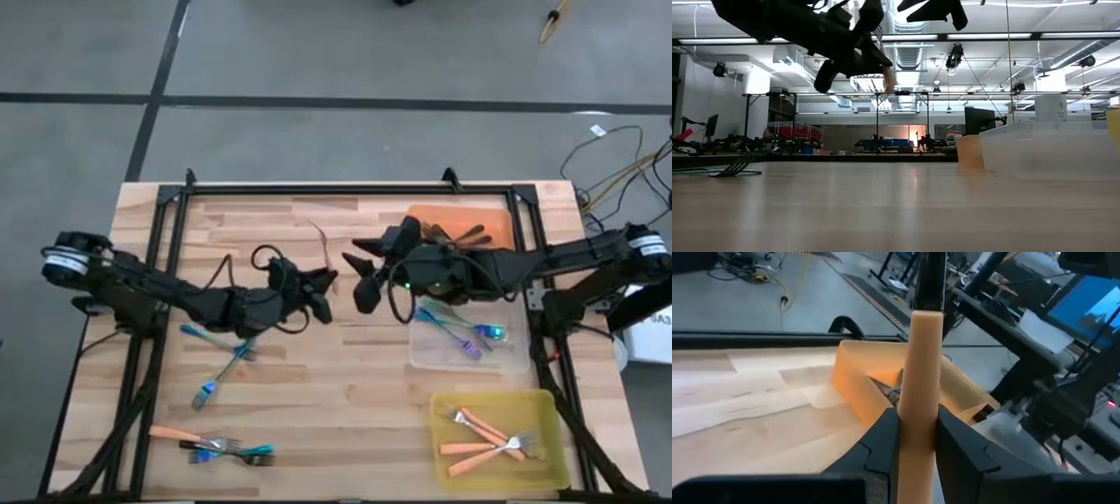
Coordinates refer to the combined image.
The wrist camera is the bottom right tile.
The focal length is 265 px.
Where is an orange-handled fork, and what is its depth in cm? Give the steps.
Position in the image: (922, 346)
Edges: (903, 369), (940, 373)
Span in the image = sqrt((940 - 903)^2 + (373 - 369)^2) = 37 px
Physical span: about 1.3 cm
Distance from the camera = focal length * physical span / span in the image = 265 * 1.3 / 37 = 9.3 cm
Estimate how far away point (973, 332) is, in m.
4.652
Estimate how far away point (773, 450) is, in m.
0.284
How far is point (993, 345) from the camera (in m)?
4.676
